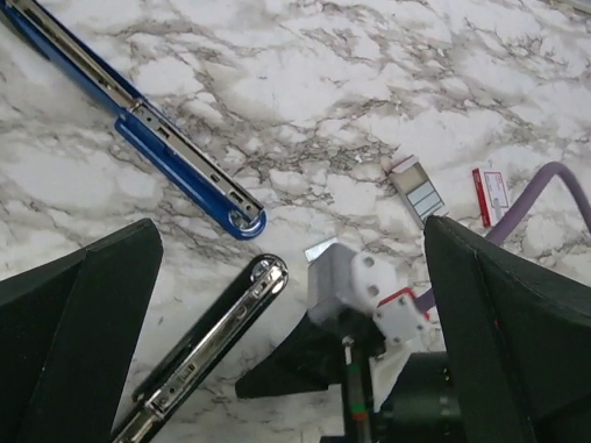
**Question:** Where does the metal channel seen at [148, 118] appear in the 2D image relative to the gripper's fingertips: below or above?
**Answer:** Above.

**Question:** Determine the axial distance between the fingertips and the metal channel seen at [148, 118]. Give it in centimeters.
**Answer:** 18.8 cm.

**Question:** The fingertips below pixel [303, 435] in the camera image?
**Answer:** No.

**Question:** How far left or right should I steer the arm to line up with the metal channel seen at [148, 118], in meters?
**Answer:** 0.125 m left.

